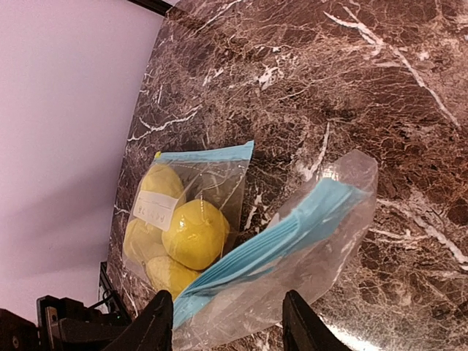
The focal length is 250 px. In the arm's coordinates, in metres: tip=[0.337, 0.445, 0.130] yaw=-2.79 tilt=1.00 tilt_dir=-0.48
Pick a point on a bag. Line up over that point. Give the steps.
Bag: at (183, 226)
Going straight down, the gripper lands at: (338, 267)
Offset right in the image: about -0.116 m
Offset up in the image: about 0.035 m
Image right, in the arm's axes = (cos(yaw), sin(yaw)) = (cos(-2.79), sin(-2.79)) = (-0.939, -0.344)
Image up, in the arm's axes = (-sin(yaw), cos(yaw)) = (0.344, -0.939)
Move = offset right * image right + offset up * image up = -0.116 * (-0.939, -0.344) + 0.035 * (0.344, -0.939) = (0.121, 0.007) m
Target = tip + move = (0.337, 0.445) + (0.121, 0.007) = (0.458, 0.452) m
Length of the move = sqrt(0.121^2 + 0.007^2) = 0.121 m
Already lined up (within 0.02 m)? 0.121 >= 0.02, so no
